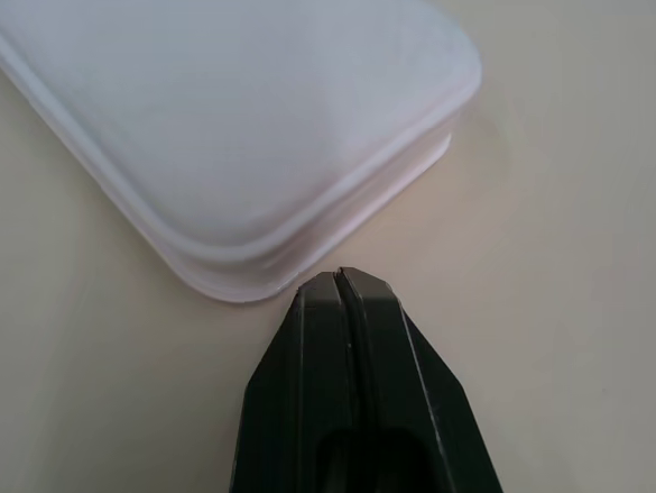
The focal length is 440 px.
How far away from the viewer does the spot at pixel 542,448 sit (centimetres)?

About 8.7 centimetres.

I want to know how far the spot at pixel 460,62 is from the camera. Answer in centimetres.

About 10.6 centimetres.

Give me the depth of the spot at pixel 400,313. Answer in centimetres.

About 7.0 centimetres.

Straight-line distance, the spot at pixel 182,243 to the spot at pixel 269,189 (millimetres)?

About 20 millimetres.

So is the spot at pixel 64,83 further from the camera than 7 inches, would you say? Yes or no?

No.

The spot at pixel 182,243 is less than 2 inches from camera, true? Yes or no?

No.

